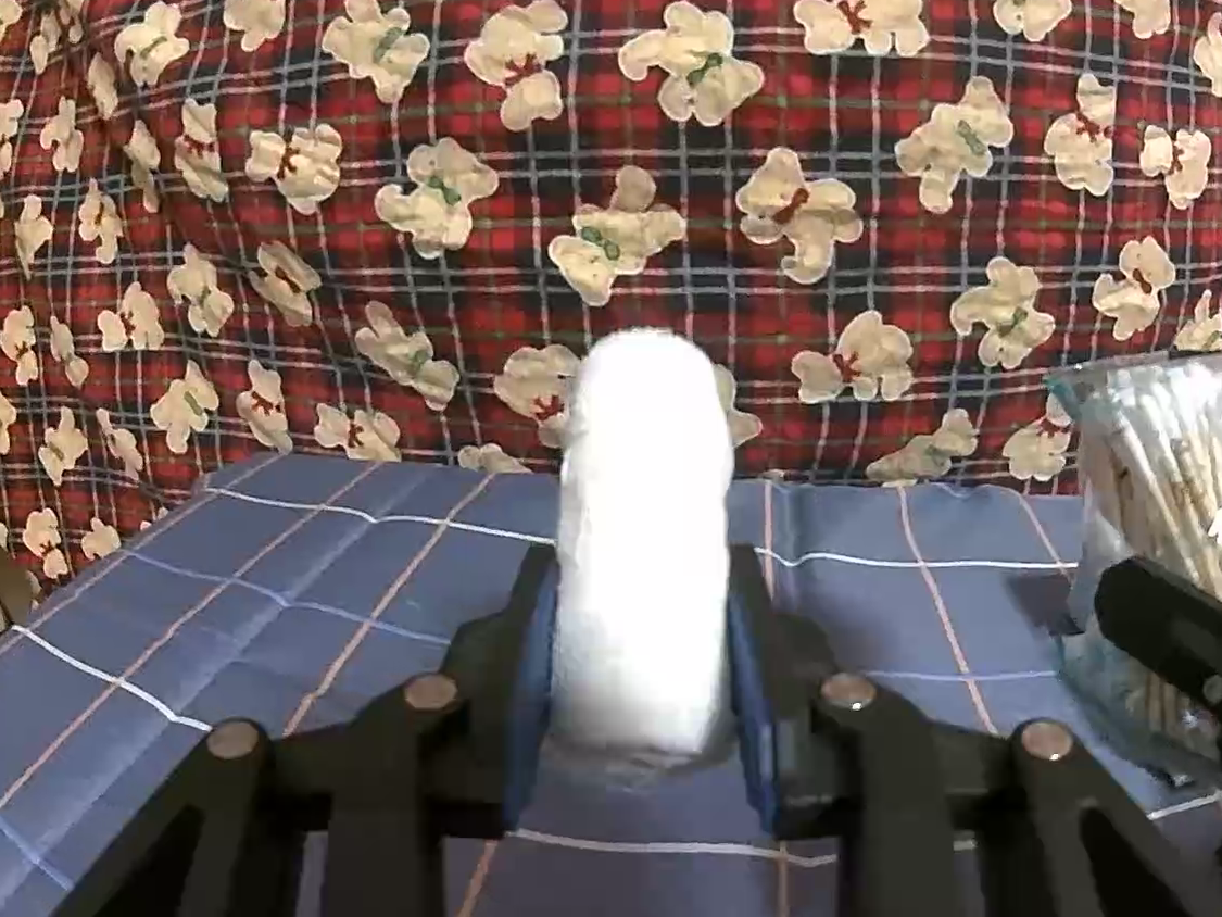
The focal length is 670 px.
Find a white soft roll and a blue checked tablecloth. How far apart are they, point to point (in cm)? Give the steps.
White soft roll: pixel (643, 526), depth ≈ 10.6 cm
Blue checked tablecloth: pixel (225, 635), depth ≈ 24.8 cm
Difference in the image plane ≈ 21.0 cm
Depth difference = 24.8 - 10.6 = 14.2 cm
Distance = sqrt(difference in the image plane^2 + depth difference^2) = sqrt(21.0^2 + 14.2^2) = 25.4 cm
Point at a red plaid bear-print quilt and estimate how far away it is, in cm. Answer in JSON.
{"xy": [659, 37], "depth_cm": 32.5}
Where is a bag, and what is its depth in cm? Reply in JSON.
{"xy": [1181, 493], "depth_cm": 10.4}
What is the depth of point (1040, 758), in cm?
6.0
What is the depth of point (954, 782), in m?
0.06
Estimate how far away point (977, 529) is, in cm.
35.9
